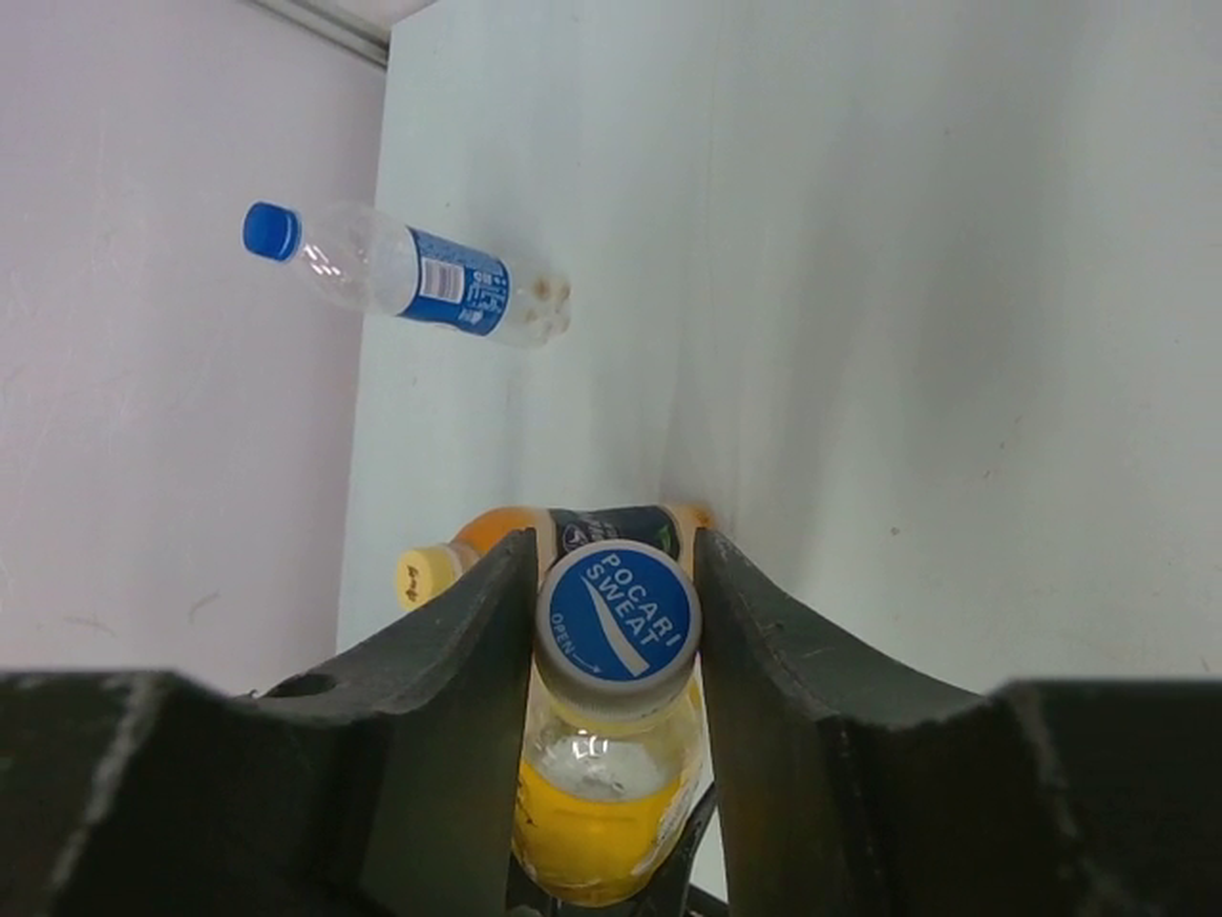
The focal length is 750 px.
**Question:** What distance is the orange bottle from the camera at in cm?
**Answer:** Maybe 32.6 cm.

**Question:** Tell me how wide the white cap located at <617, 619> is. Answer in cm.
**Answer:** 2.6 cm

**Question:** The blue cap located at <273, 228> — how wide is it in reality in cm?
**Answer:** Roughly 3.0 cm.

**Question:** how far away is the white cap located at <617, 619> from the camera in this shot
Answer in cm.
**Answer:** Depth: 12.3 cm.

